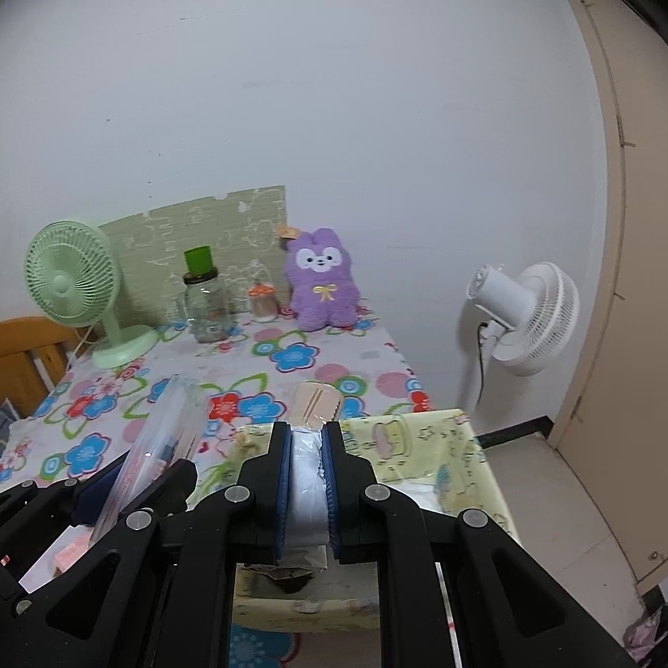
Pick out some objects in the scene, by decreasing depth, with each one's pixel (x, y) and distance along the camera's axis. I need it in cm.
- small orange-lidded jar: [263, 303]; 66.7 cm
- purple plush toy: [317, 267]; 61.1 cm
- glass jar: [204, 303]; 59.1 cm
- white electric fan: [534, 315]; 57.1 cm
- green electric fan: [72, 274]; 44.2 cm

